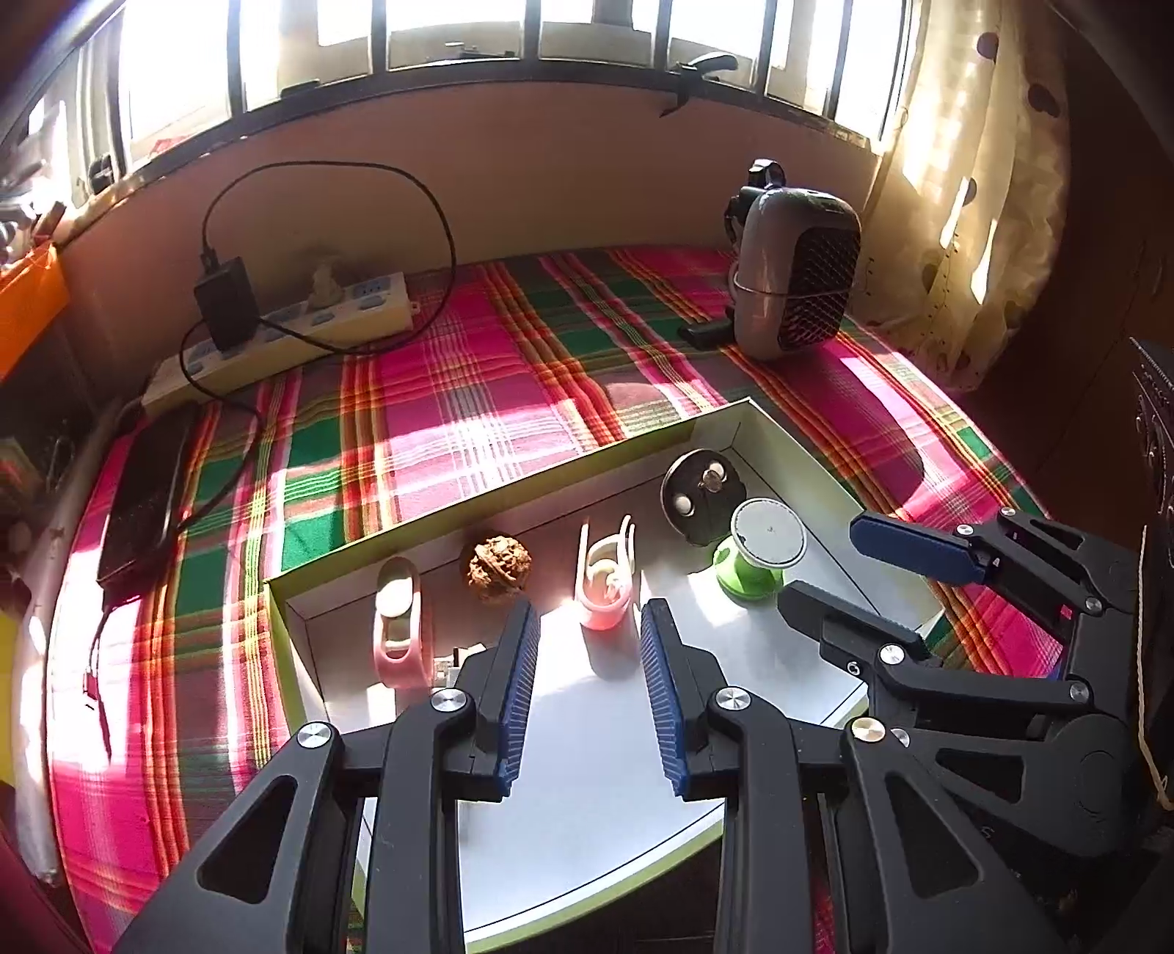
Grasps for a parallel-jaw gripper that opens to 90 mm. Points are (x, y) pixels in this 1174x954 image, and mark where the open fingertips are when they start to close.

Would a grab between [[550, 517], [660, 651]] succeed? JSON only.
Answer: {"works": false, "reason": "blocked"}

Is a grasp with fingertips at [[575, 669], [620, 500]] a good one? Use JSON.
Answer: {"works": false, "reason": "blocked"}

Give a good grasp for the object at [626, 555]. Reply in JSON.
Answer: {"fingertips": [[551, 572], [655, 583]]}

